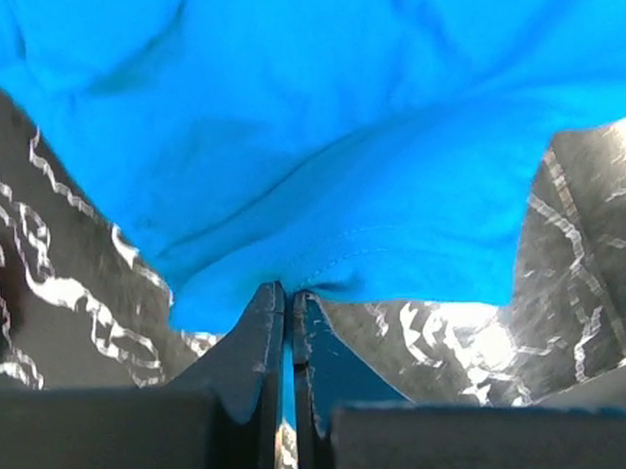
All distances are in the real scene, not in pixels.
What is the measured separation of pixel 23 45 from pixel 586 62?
27.6cm

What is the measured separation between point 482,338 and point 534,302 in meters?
0.03

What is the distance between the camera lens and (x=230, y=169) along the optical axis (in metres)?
0.28

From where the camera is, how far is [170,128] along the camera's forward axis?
0.28 metres

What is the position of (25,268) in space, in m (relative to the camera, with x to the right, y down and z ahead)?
(-0.159, 0.019, 0.305)

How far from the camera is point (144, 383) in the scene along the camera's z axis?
1.038 ft

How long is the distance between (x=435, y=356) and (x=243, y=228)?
0.426 feet

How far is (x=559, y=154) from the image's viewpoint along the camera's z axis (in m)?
0.29

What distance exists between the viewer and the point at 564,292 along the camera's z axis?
1.011ft

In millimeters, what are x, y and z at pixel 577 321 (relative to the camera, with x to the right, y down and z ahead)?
(145, 48, 311)

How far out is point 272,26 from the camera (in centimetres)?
27.2

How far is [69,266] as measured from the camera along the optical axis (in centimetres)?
30.5

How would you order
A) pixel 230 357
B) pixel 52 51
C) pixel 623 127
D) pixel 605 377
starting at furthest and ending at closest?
pixel 605 377 → pixel 623 127 → pixel 52 51 → pixel 230 357

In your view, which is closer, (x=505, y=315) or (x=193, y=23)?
(x=193, y=23)

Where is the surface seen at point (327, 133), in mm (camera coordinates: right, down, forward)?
(7, -51, 280)

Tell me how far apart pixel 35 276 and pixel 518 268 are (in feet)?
0.87

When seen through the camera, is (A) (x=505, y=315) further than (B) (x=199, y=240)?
Yes

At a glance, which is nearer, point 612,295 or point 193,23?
point 193,23

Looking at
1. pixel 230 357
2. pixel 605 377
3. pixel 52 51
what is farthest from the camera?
pixel 605 377

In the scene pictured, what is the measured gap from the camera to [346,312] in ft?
1.02

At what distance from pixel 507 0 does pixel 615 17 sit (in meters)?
0.05

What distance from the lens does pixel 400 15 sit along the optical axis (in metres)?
0.27

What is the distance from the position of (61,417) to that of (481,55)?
27.5 cm
